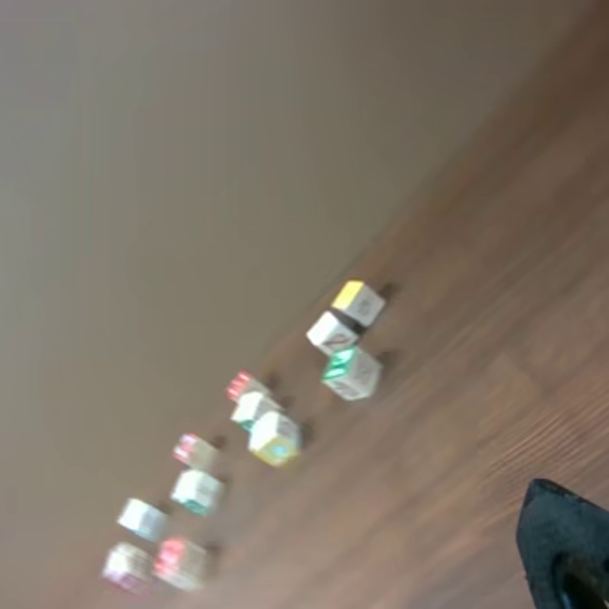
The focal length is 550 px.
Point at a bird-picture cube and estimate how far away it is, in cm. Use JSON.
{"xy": [356, 303], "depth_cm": 50.0}
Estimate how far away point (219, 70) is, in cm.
54.0
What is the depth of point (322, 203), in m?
0.596
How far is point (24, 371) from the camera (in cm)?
65.2
